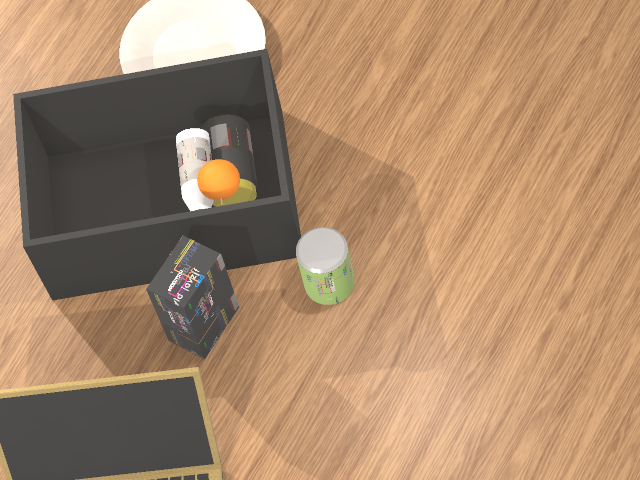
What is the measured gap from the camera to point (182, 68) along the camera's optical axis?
266.8 centimetres

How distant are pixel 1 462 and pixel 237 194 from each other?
523mm

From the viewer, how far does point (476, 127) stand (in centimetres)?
276.3

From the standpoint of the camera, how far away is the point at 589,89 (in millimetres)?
2772

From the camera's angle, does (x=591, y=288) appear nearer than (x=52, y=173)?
Yes

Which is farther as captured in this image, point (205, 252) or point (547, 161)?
point (547, 161)

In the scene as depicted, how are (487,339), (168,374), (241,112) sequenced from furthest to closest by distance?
(241,112) > (487,339) > (168,374)

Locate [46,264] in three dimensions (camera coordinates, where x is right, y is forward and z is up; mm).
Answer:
(-392, 2607, -35)

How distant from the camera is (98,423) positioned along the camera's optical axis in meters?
2.477

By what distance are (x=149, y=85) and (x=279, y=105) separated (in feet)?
0.663

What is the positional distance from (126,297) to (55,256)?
149mm

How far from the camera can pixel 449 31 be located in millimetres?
2851

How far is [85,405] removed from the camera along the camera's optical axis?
2457 mm

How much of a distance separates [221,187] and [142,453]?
393 millimetres

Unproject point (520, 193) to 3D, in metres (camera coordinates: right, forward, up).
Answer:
(0.297, 2.701, 0.069)

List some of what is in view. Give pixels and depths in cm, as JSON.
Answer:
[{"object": "can", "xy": [325, 265], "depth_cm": 255.6}, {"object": "box", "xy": [193, 297], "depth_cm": 249.5}]

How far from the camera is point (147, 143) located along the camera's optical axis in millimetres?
2812

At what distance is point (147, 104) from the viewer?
2734mm
